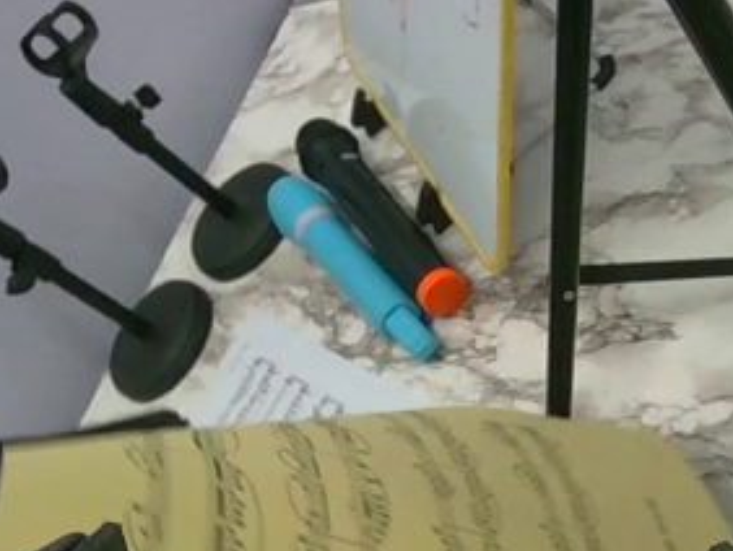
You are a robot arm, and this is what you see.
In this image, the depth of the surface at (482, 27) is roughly 56.8 cm.
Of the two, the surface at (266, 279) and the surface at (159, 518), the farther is the surface at (266, 279).
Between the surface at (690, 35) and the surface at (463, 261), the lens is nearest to the surface at (690, 35).
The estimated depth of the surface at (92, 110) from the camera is 80.0 cm.
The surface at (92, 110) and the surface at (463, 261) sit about 30.6 cm from each other.
